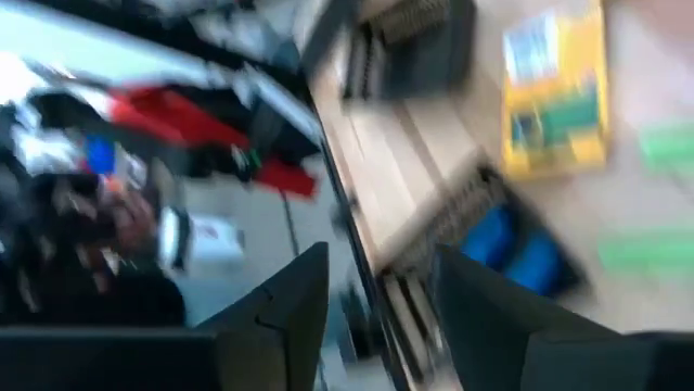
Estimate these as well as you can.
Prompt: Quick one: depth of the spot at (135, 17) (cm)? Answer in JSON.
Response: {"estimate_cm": 45.0}

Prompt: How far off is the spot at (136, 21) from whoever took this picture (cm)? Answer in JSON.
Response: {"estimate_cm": 45.2}

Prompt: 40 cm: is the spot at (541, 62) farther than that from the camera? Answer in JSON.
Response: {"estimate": false}

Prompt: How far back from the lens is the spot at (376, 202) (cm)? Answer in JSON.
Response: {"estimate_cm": 41.8}

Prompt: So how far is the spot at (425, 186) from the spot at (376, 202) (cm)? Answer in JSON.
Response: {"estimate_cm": 7.6}

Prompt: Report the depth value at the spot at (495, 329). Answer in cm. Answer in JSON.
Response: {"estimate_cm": 6.7}

